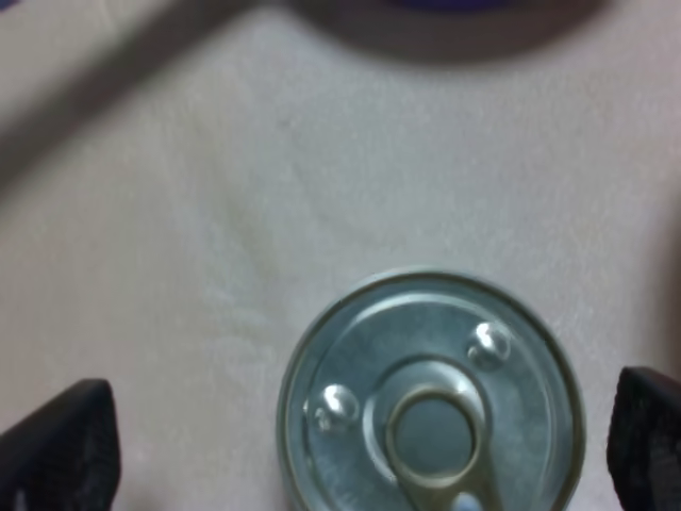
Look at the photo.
Estimate the real-world distance between the beige table seen at [213, 192] and pixel [477, 219]. [m]
Don't guess: give 'null' if it isn't shown.
Looks like 0.074 metres.
Please give distance of pixel [218, 322] from pixel [155, 188]. [m]
That's roughly 0.041 metres.
